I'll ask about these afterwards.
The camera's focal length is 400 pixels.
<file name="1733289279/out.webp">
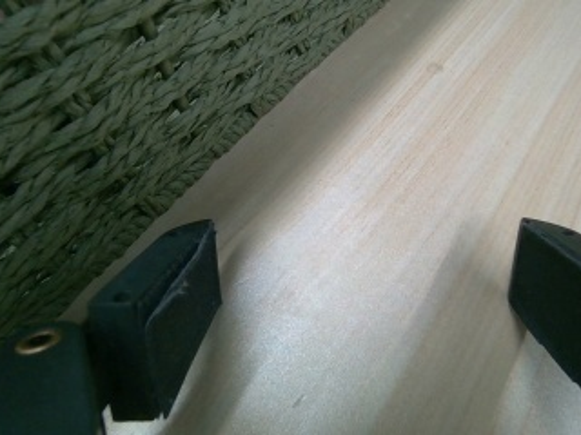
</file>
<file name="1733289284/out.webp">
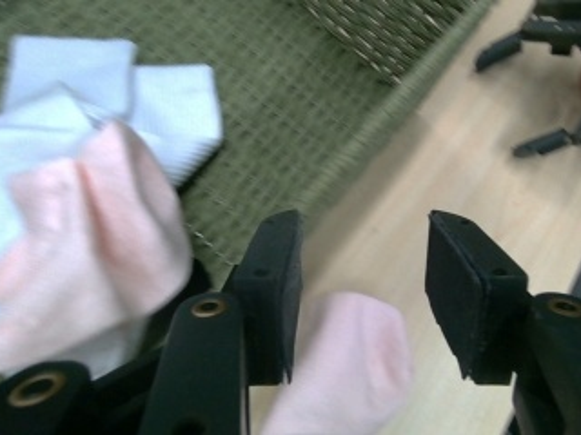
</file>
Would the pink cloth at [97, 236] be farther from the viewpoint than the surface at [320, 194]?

yes

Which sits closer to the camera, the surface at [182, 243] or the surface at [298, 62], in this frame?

surface at [182, 243]

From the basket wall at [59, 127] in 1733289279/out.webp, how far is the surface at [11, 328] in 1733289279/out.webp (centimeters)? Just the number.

4.2

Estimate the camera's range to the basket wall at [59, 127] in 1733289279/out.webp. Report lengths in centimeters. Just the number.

8.0

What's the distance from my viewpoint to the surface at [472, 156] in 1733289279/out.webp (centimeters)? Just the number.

12.2

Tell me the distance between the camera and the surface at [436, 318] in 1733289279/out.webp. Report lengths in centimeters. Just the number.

9.8

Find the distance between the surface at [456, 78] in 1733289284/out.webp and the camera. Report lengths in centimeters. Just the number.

32.7

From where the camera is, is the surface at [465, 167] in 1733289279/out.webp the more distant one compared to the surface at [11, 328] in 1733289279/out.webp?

yes

